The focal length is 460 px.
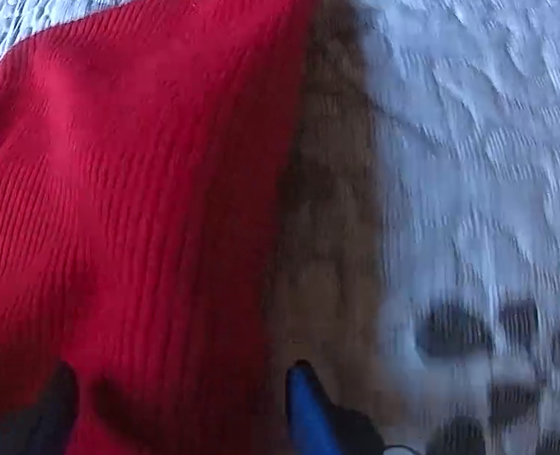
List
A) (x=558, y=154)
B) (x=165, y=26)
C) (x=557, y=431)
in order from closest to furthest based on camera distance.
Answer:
(x=557, y=431)
(x=558, y=154)
(x=165, y=26)

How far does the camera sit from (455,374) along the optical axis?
0.14 meters

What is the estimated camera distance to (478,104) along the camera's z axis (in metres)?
0.17

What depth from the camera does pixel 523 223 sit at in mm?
150

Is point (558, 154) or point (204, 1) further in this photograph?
point (204, 1)

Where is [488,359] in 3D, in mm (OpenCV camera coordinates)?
(73, 42, 140)

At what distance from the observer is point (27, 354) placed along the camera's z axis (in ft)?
0.47

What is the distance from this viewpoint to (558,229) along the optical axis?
0.15 meters

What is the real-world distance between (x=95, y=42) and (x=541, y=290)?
0.21 meters

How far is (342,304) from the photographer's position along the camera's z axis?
15.4 centimetres

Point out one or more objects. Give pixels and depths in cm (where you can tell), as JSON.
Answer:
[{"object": "red ribbed knit garment", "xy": [91, 203], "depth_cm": 13.3}, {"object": "brown fuzzy strip", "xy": [329, 217], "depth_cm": 16.4}, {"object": "white quilted bedspread", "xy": [552, 32]}]

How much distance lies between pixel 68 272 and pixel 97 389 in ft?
0.14

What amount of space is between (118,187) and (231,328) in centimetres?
5.3

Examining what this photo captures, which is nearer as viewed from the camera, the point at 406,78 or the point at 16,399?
the point at 16,399

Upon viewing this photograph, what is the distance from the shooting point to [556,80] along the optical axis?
0.531ft

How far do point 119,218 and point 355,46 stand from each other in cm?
12.6

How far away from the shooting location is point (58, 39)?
195mm

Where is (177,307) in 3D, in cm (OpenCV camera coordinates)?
(-2.7, 2.1, 11.7)
